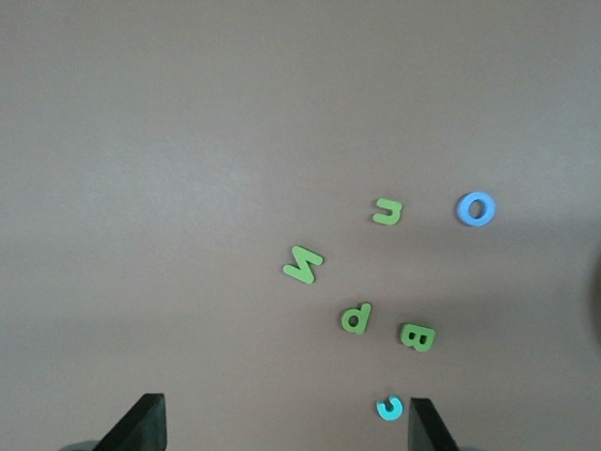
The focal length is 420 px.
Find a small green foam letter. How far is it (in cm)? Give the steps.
Pixel: (304, 257)
Edge pixels: (296, 278), (309, 251)
Apparent size = sqrt((309 - 296)^2 + (278 - 251)^2) = 30 px
Physical size ≈ 2.9 cm
Distance = focal length * physical size / apparent size = 420 * 2.9 / 30 = 40.6 cm
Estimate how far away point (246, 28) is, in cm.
38.6
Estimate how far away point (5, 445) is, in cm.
44.2
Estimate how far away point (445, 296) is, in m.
0.412
